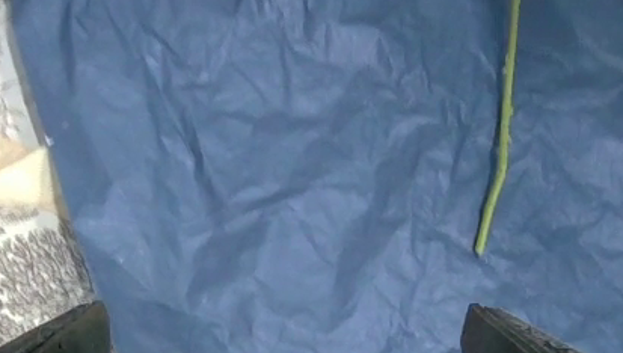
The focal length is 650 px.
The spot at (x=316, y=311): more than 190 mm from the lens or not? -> Yes
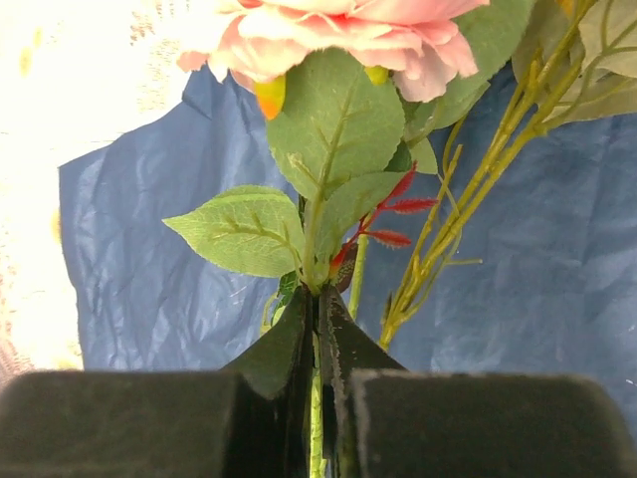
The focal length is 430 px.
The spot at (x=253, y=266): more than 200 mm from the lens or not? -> No
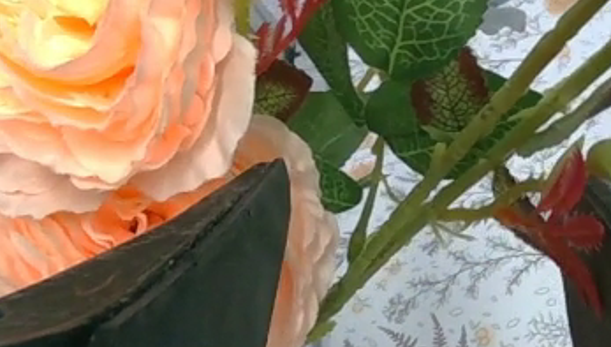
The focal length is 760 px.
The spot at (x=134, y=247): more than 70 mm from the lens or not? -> Yes
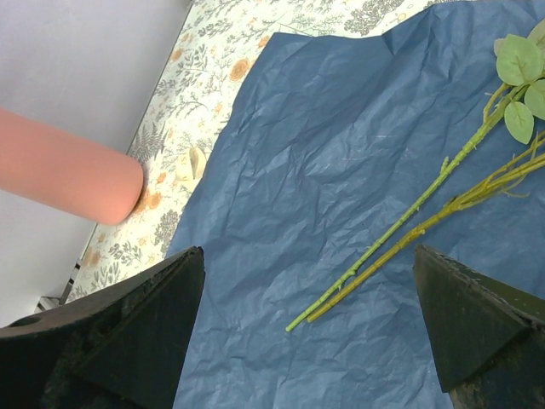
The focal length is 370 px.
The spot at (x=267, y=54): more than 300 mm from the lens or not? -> Yes
